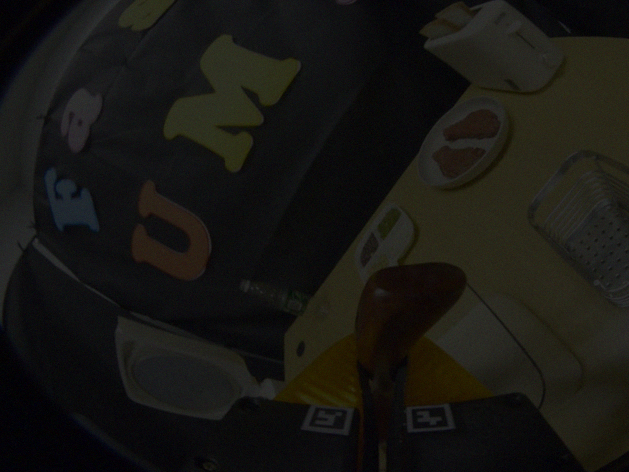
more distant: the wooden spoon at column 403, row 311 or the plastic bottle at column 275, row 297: the plastic bottle
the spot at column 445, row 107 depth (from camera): 56 centimetres
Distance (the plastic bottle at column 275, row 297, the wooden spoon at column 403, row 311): 56 centimetres
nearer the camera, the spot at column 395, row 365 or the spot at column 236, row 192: the spot at column 395, row 365
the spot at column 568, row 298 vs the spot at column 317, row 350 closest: the spot at column 568, row 298
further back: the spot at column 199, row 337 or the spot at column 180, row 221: the spot at column 199, row 337
